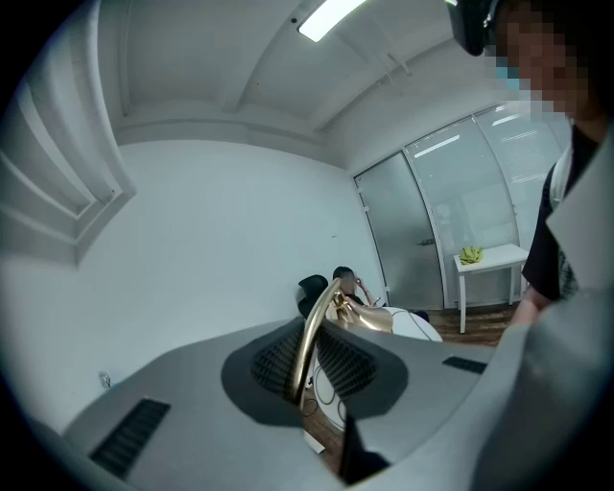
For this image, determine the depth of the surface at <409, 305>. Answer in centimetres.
227.0 centimetres
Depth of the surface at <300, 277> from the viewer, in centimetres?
141.4 centimetres
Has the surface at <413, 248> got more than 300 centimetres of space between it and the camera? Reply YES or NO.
NO
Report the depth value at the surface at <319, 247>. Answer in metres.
1.670 metres
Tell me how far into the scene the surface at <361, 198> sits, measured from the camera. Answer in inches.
102.0 inches
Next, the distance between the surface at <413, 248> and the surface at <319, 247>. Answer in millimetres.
1715 millimetres
